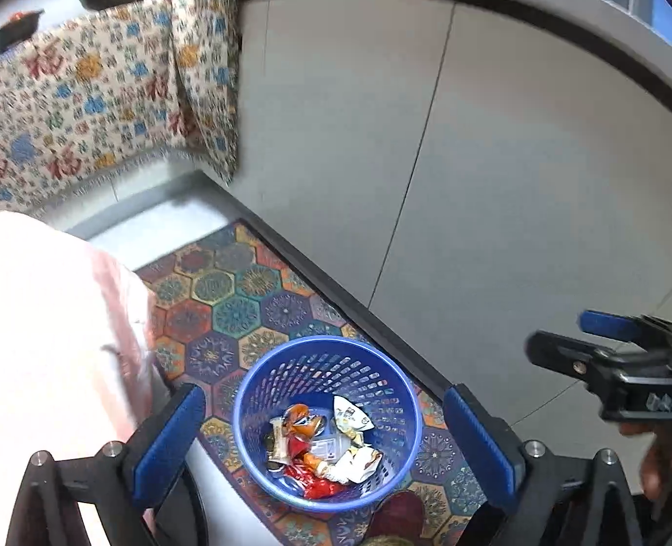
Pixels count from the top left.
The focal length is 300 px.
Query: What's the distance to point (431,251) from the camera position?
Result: 468 millimeters.
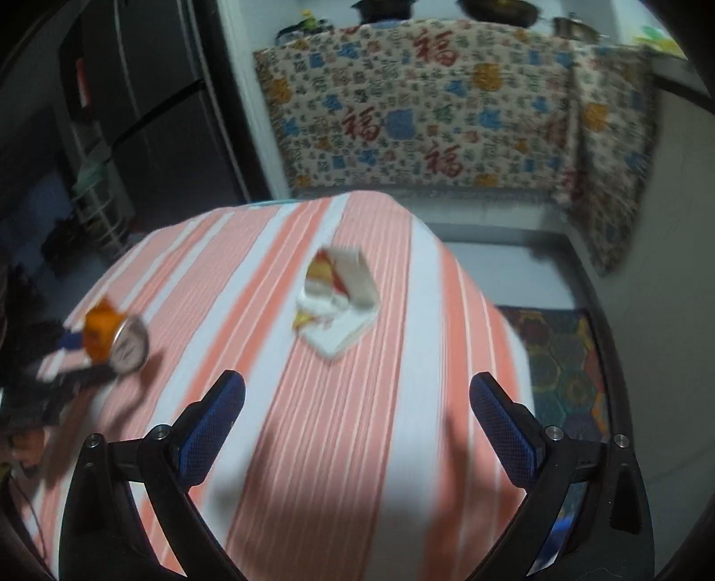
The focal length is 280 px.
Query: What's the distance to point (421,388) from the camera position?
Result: 154 millimeters.
